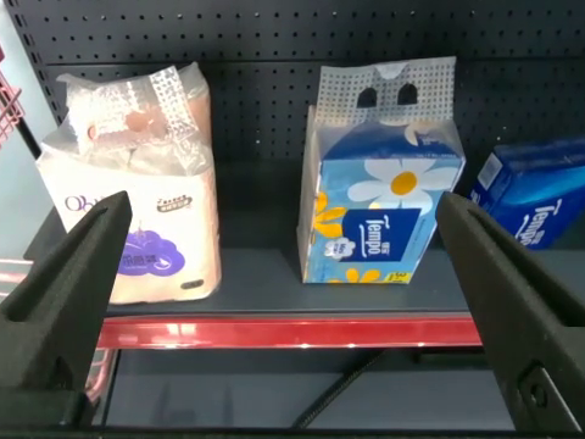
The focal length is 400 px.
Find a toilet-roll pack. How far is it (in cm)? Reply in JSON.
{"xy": [137, 183], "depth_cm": 36.8}
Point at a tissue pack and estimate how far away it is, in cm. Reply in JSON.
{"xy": [386, 200], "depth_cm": 39.7}
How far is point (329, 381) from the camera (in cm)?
80.1
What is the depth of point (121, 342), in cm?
47.3
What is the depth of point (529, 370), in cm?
8.4
